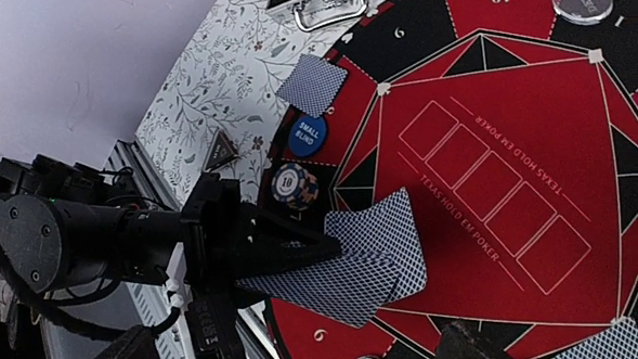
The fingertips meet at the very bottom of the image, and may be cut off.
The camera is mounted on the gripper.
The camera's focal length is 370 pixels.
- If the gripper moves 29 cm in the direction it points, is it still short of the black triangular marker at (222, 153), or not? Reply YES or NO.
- YES
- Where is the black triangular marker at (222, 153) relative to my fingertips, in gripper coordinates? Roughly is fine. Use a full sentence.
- You'd move 9 cm to the left, 11 cm down and 37 cm forward.
